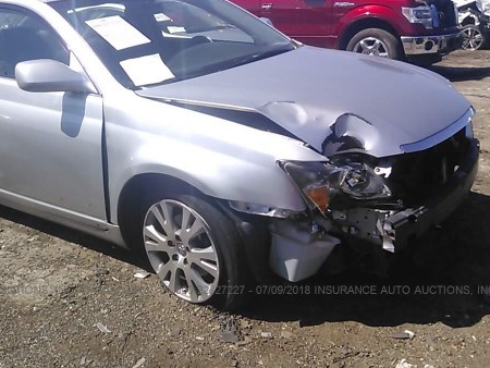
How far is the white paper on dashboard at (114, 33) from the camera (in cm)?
348.6
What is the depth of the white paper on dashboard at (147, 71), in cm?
333.2
